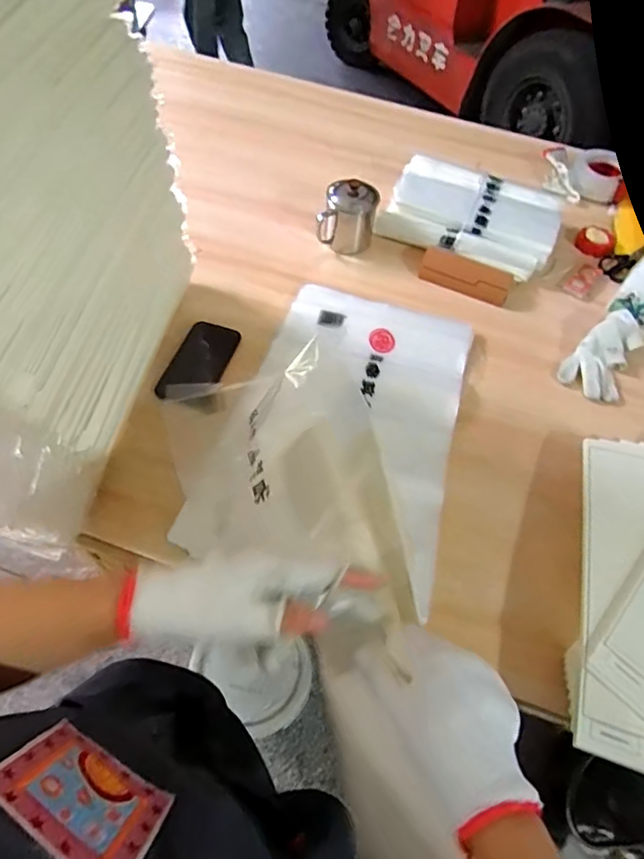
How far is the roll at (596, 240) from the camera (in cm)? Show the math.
Opposite edges: (573, 243), (614, 243)
Actual span: about 7.8 cm
Span in the image = 614 - 573 = 41 px
Focal length: about 510 px
Depth = focal length * actual span / span in the image = 510 * 7.8 / 41 = 97.0 cm
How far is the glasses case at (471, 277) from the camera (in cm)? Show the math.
Opposite edges: (422, 259), (510, 291)
Actual span: about 16.1 cm
Span in the image = sqrt((510 - 422)^2 + (291 - 259)^2) = 94 px
Depth = focal length * actual span / span in the image = 510 * 16.1 / 94 = 87.4 cm
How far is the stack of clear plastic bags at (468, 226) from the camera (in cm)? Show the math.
Opposite edges: (393, 190), (555, 245)
Actual span: about 31.5 cm
Span in the image = sqrt((555 - 393)^2 + (245 - 190)^2) = 171 px
Depth = focal length * actual span / span in the image = 510 * 31.5 / 171 = 93.9 cm
